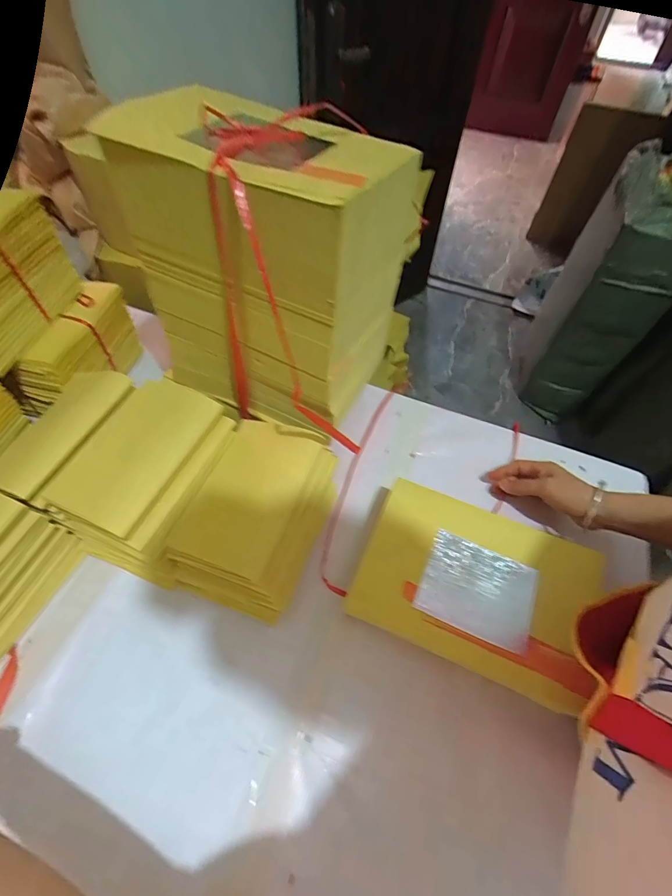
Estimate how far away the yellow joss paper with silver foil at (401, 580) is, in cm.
40.7
